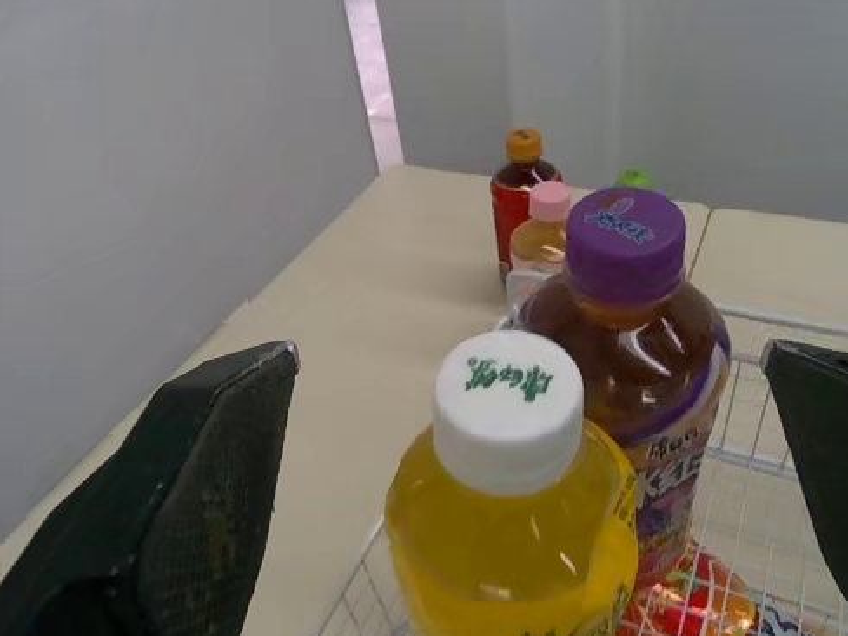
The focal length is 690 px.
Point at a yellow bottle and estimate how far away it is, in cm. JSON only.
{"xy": [511, 496], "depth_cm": 13.8}
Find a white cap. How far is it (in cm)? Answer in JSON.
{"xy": [508, 395], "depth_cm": 13.0}
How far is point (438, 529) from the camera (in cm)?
14.5
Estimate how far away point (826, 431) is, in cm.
8.7
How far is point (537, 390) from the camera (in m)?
0.13
